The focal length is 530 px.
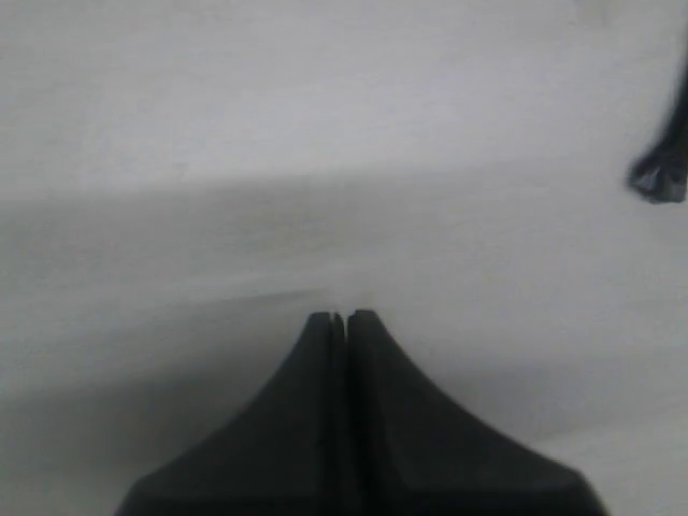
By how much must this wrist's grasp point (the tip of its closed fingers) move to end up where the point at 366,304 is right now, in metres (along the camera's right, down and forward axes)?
(0.006, -0.009, 0.051)

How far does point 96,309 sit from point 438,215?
0.359ft

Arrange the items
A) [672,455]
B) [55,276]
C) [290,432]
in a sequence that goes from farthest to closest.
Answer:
[672,455] → [55,276] → [290,432]

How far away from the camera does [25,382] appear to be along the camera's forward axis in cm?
15.9

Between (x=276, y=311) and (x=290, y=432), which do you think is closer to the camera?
(x=290, y=432)

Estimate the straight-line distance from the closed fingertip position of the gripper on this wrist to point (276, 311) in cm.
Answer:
5.3

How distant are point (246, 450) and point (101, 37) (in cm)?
13.7

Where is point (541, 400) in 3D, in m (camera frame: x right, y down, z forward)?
(0.067, 0.056, 0.181)

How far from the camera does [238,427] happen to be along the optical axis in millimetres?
72

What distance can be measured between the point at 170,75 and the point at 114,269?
0.060 metres

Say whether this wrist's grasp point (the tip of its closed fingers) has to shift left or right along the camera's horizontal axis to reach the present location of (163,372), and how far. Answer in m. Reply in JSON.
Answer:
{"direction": "left", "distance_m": 0.057}

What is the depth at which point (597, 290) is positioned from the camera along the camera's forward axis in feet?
0.591

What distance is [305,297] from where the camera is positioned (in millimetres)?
168

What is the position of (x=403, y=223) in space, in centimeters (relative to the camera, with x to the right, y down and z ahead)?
(2.0, -0.4, 17.0)

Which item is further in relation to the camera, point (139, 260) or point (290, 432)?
point (139, 260)

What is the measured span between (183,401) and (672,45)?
0.196 m

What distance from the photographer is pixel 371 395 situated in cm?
8.1

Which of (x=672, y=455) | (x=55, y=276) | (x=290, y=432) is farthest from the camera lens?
(x=672, y=455)

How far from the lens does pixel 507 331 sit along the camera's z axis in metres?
0.177

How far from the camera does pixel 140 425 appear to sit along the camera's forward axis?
16.5 centimetres

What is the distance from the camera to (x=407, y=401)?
78 mm

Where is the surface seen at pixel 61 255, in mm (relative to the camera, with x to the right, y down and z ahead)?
(-83, 6, 158)

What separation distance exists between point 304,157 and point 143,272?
60mm

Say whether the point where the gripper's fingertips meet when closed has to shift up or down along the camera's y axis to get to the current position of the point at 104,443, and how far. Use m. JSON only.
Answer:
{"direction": "down", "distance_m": 0.032}

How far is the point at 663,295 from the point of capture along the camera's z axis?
183 millimetres

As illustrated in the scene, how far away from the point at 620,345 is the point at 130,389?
0.162 meters

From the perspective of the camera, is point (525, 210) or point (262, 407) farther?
point (525, 210)
